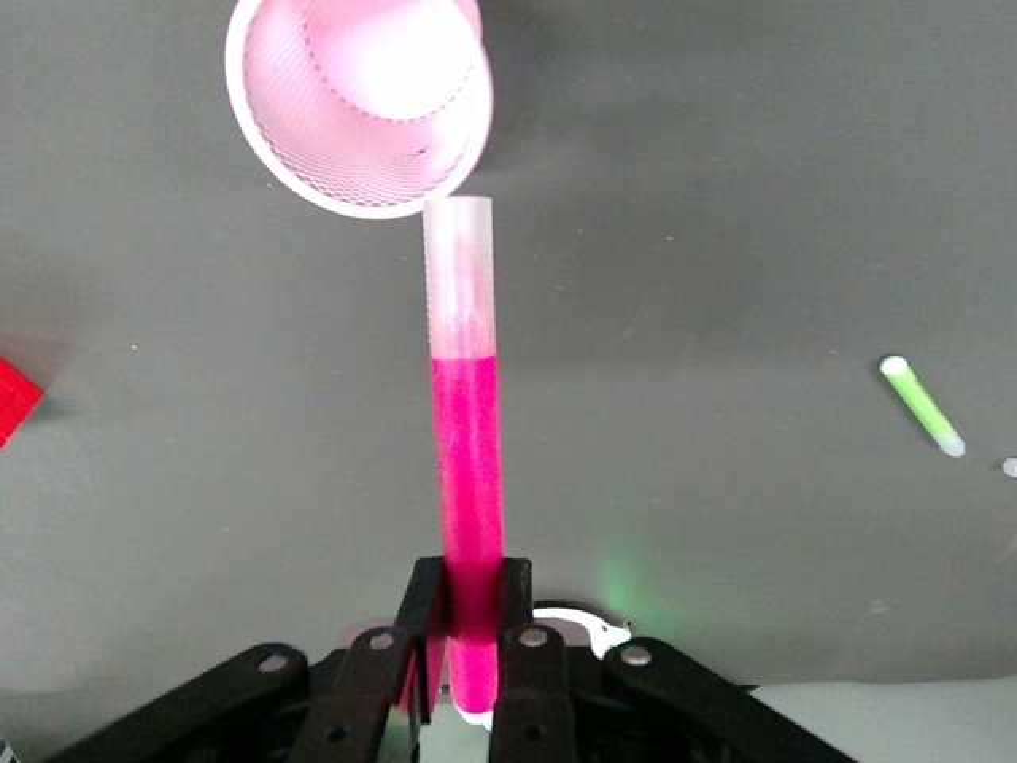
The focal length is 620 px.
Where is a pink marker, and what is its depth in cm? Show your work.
Location: (456, 221)
Opposite edges: (439, 460), (500, 458)
Apparent span = sqrt((500 - 439)^2 + (460 - 458)^2) = 61 px
Actual span: about 1.3 cm
Distance from the camera = focal length * actual span / apparent span = 620 * 1.3 / 61 = 13.2 cm
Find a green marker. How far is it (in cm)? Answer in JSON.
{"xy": [895, 366], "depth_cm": 42.5}
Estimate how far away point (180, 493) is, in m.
0.501
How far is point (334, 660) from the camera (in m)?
0.120
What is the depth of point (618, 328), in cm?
40.4
